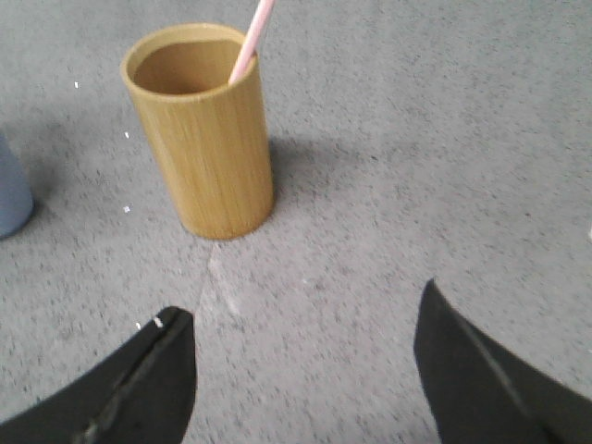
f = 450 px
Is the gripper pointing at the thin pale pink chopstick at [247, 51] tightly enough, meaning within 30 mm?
No

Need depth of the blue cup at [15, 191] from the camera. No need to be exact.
The blue cup at [15, 191] sits about 351 mm away.

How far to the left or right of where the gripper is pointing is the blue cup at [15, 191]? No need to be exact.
About 217 mm left.

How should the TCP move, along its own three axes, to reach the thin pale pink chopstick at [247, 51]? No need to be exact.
In the end effector's own frame, reaching the thin pale pink chopstick at [247, 51] takes a move of 31 mm left, 65 mm up and 184 mm forward.

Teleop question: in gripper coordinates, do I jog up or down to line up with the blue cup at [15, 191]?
To aim directly at the blue cup at [15, 191], the end effector must shift, in its own frame, down.

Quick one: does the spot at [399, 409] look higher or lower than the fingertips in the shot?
The spot at [399, 409] is lower in the shot.

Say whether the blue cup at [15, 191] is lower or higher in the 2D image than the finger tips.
In the 2D image, the blue cup at [15, 191] appears higher than the finger tips.

